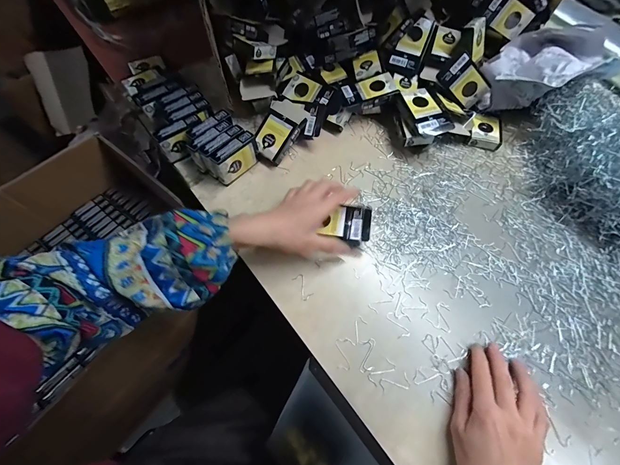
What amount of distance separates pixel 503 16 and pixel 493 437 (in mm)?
626

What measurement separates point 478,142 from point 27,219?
826mm

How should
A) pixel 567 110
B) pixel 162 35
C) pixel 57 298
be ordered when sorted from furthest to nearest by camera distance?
pixel 162 35 > pixel 567 110 > pixel 57 298

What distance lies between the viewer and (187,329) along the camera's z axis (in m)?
0.607

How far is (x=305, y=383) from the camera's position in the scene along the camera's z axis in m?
0.382

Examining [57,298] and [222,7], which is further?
[222,7]

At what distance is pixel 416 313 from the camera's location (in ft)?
1.265

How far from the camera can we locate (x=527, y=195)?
467 millimetres

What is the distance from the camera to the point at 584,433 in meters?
0.328

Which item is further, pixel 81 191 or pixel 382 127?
pixel 81 191

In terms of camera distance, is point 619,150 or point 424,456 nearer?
point 424,456

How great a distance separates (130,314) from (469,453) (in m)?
0.391

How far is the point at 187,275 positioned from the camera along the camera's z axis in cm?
31.3

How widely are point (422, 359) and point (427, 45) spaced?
514 millimetres

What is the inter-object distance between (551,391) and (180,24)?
0.981 metres

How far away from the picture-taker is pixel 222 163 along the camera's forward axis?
17.17 inches

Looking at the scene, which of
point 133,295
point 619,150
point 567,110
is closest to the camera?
point 133,295

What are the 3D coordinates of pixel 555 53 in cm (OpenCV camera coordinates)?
(40.9, -29.7, 48.6)

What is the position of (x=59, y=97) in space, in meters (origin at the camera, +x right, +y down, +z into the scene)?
(-0.903, -0.489, 1.096)

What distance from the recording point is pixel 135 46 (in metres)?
0.669

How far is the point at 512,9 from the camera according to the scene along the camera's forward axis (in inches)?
19.46

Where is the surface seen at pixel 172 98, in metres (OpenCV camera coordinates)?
(-0.222, -0.217, 0.485)

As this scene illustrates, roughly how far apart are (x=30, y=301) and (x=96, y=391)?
0.872 ft
